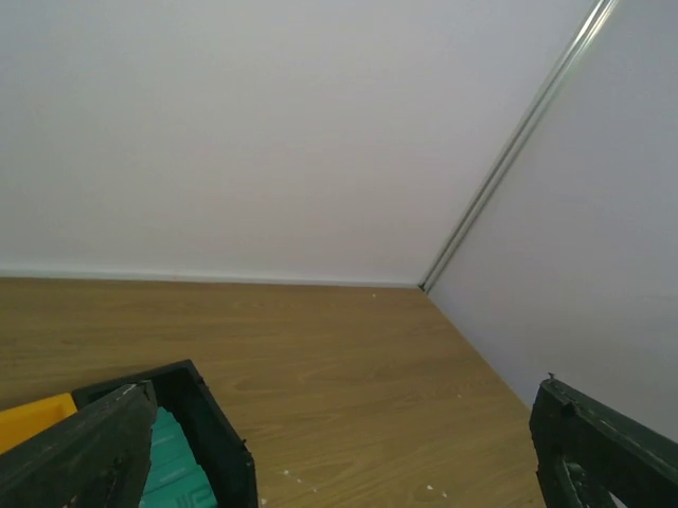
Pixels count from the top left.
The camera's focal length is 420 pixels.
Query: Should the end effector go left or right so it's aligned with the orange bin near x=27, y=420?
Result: left
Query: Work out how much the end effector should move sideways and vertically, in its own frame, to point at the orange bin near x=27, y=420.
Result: 0.271 m to the left, 0.210 m down
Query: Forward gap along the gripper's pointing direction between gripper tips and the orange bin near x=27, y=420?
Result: 0.191 m
